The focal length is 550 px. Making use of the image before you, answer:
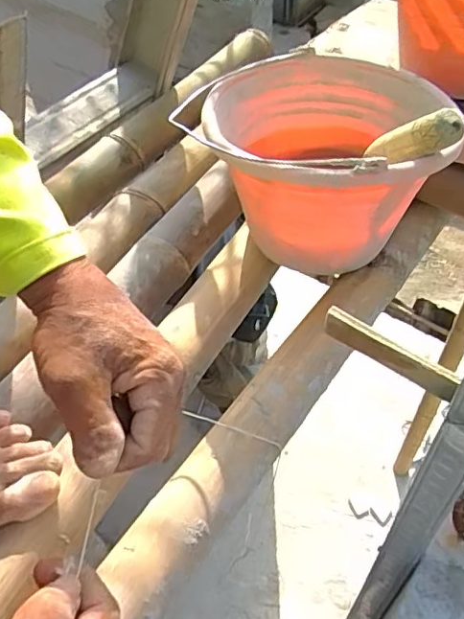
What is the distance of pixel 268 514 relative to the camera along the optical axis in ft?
7.616

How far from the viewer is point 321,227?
523 millimetres

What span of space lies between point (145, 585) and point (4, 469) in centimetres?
14.0

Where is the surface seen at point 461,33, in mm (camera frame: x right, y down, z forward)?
(258, -311, 581)

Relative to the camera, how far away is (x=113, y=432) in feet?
0.947

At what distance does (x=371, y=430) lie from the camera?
7.747 ft

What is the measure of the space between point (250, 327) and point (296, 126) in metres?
1.102

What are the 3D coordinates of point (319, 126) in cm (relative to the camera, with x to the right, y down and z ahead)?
(10.3, -21.4, 62.5)

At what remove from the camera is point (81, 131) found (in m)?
0.748

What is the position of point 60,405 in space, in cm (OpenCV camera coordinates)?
(-8.4, 4.6, 28.6)

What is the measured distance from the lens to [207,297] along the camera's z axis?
59.1cm

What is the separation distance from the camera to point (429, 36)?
0.615 meters

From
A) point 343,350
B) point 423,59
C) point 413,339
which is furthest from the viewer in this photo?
point 413,339

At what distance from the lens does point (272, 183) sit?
0.483 metres

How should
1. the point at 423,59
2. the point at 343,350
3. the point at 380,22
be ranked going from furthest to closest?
the point at 380,22 > the point at 423,59 > the point at 343,350

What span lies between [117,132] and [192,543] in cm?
52.3

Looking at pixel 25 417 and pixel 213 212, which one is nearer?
pixel 25 417

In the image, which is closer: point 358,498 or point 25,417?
point 25,417

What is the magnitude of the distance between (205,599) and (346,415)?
872mm

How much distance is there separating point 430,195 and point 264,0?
111.9 centimetres

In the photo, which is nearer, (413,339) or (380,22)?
(380,22)

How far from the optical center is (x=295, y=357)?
1.750 feet

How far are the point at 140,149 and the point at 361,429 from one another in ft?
6.276
